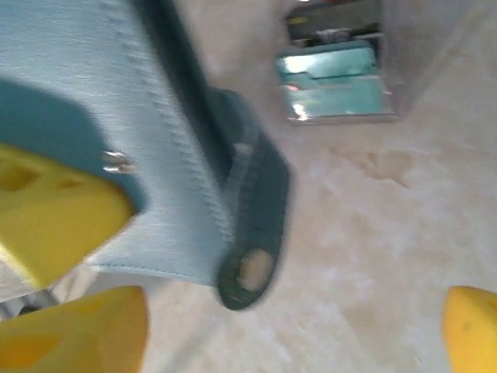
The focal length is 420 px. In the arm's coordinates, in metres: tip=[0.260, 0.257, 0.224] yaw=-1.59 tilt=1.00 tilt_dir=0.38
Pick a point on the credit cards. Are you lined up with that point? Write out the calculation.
Credit cards: pixel (336, 36)
Going straight down, the gripper lands at: (472, 329)
Gap right in the image ~ -0.058 m
Gap up in the image ~ 0.223 m
Image right, in the arm's axes = (cos(yaw), sin(yaw)) = (cos(-1.59), sin(-1.59)) = (-0.019, -1.000)
Image up, in the arm's axes = (-sin(yaw), cos(yaw)) = (1.000, -0.019)
Move = gap right * image right + gap up * image up = -0.058 * (-0.019, -1.000) + 0.223 * (1.000, -0.019) = (0.224, 0.054) m
New position = tip + move = (0.260, 0.257) + (0.224, 0.054) = (0.484, 0.311) m
Length of the move = sqrt(0.224**2 + 0.054**2) = 0.230 m
Lined up (within 0.02 m)? 0.230 >= 0.02, so no
